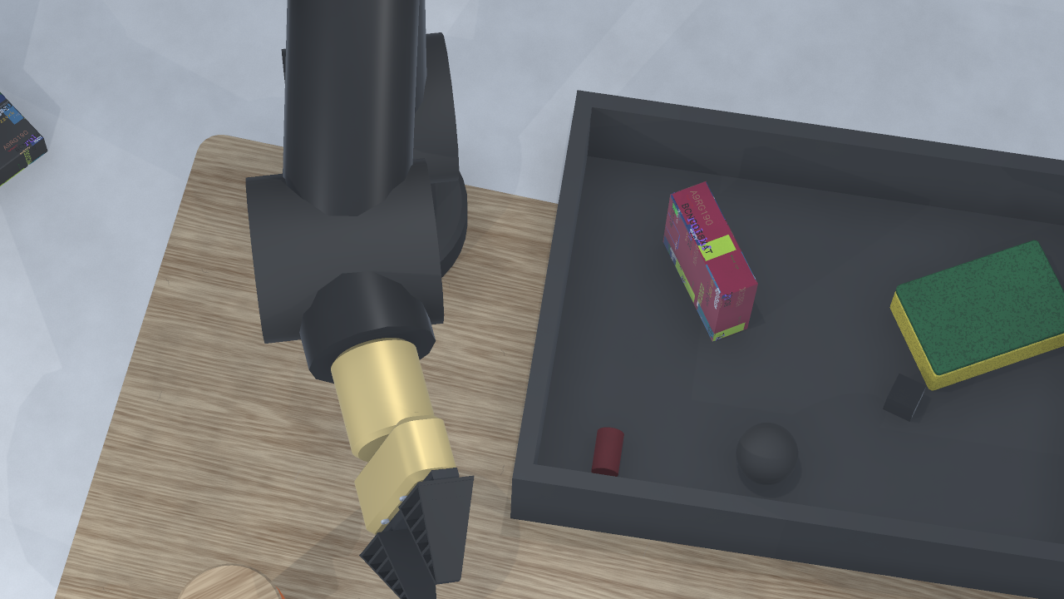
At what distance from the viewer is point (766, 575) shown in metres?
1.732

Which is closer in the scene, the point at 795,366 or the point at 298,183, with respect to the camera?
the point at 298,183

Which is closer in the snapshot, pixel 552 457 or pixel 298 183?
pixel 298 183

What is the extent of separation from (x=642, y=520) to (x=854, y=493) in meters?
0.156

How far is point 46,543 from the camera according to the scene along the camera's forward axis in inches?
68.09

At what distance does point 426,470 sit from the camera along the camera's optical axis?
55.87 inches

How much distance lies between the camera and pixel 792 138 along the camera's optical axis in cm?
179.7

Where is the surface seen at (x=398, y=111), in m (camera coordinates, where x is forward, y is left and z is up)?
(1.474, 0.078, 0.109)

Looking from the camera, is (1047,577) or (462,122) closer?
(1047,577)

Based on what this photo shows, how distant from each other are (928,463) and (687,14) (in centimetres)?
39.8

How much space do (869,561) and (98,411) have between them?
21.39 inches

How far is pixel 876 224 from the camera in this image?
1847mm

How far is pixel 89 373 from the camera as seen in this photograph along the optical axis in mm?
1784

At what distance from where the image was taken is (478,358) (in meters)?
1.797

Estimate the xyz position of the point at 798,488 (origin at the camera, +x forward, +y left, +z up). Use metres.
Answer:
(1.756, -0.184, -0.131)

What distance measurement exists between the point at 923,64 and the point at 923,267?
172 mm

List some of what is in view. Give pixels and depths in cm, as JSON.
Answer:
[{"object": "sponge", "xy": [981, 314], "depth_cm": 178.0}, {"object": "box", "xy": [709, 261], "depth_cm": 174.7}]

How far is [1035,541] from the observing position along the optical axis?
5.470 ft
